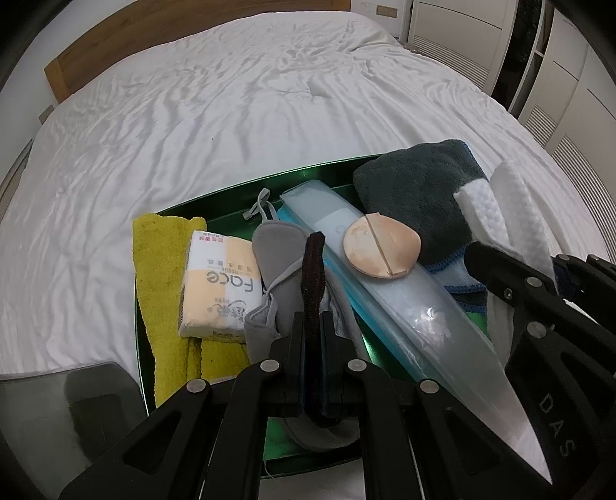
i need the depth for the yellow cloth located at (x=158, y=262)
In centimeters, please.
Roughly 14.8 centimetres from the viewpoint.
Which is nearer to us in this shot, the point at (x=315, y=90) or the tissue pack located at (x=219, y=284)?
Pretty sure it's the tissue pack located at (x=219, y=284).
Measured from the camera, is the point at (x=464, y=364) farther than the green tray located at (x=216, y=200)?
no
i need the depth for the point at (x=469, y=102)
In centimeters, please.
Close to 32.4 centimetres.
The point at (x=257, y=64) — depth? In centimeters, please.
Looks like 39.2 centimetres.
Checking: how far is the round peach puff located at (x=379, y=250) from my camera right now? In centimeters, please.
14.9 centimetres from the camera.
